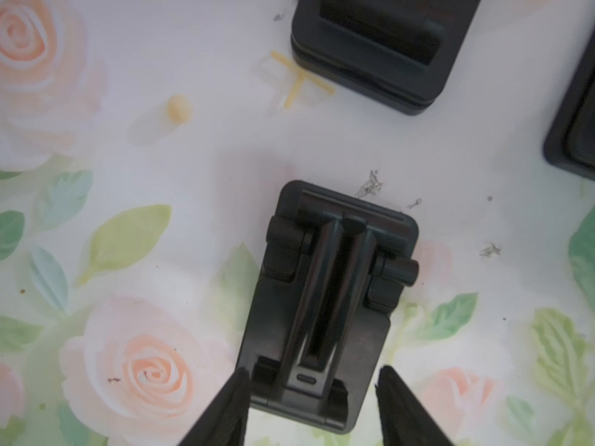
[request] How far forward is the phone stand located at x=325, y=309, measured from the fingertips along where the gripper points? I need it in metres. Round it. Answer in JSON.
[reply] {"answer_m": 0.02}
